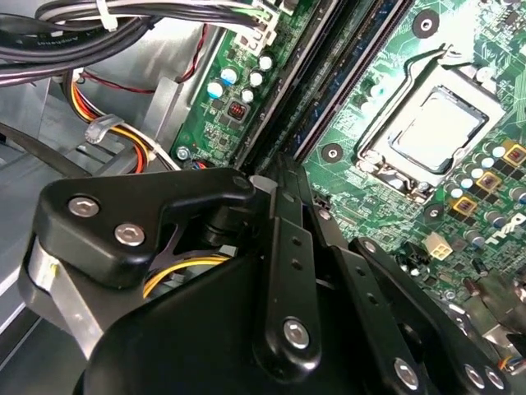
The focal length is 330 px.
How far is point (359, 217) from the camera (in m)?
0.20
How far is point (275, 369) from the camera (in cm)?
6.1
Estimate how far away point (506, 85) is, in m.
0.16
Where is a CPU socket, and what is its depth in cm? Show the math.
Location: (440, 113)
Endpoints: (390, 100), (470, 151)
Apparent size = √((470 − 390)² + (151 − 100)²) = 95 px
Physical size ≈ 5.2 cm
Distance = focal length × physical size / apparent size = 330 × 5.2 / 95 = 18.1 cm
